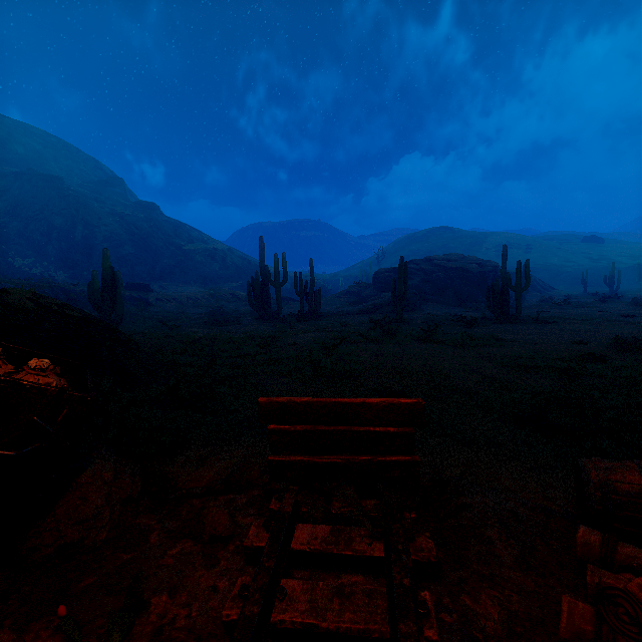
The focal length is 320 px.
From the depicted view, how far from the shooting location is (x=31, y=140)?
208 ft

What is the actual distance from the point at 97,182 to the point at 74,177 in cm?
728

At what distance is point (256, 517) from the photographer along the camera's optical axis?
2.54 meters

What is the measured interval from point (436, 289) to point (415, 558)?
28425 mm

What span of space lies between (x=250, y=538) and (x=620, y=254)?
99426 millimetres

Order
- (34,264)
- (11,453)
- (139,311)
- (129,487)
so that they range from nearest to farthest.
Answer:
1. (11,453)
2. (129,487)
3. (139,311)
4. (34,264)

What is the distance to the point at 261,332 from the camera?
14.7 meters

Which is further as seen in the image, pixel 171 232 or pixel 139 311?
pixel 171 232

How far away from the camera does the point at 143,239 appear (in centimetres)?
4884

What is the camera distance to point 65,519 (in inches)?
87.1

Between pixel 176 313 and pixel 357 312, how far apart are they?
1514cm

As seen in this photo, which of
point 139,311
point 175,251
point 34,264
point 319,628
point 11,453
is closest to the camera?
point 319,628

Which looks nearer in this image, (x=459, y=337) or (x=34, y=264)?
(x=459, y=337)

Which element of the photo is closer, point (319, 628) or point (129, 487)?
point (319, 628)

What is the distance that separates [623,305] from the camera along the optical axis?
73.1 ft

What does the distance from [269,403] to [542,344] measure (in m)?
11.0

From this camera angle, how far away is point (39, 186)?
48.8 meters

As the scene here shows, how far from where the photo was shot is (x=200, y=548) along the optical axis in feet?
7.22

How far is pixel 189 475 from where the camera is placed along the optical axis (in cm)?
329

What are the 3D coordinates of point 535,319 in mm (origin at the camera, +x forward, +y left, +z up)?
(15828, -10560, 74)

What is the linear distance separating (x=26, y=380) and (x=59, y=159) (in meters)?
89.0

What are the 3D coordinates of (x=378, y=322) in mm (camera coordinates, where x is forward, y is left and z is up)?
(15914, -2860, -75)

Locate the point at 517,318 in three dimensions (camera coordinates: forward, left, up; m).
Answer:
(16.02, -9.78, 0.13)
